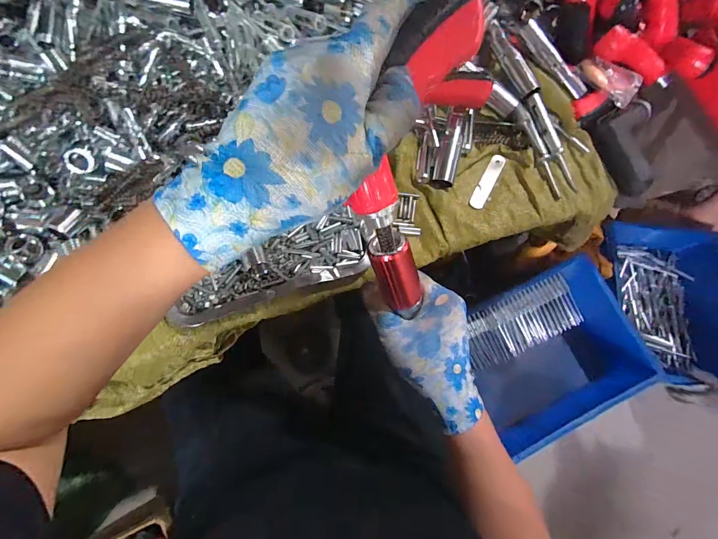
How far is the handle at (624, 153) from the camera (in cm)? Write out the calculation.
Edge pixels: (603, 120), (641, 194)
Physical span ≈ 10.9 cm
Span in pixels = sqrt((641 - 603)^2 + (194 - 120)^2) = 83 px
Focal length ≈ 350 px
Depth = focal length * physical span / span in pixels = 350 * 10.9 / 83 = 46.0 cm
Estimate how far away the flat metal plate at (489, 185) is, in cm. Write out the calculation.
Edge pixels: (501, 155), (474, 208)
Physical span ≈ 8.0 cm
Span in pixels = sqrt((501 - 474)^2 + (208 - 155)^2) = 59 px
Depth = focal length * physical span / span in pixels = 350 * 8.0 / 59 = 47.5 cm
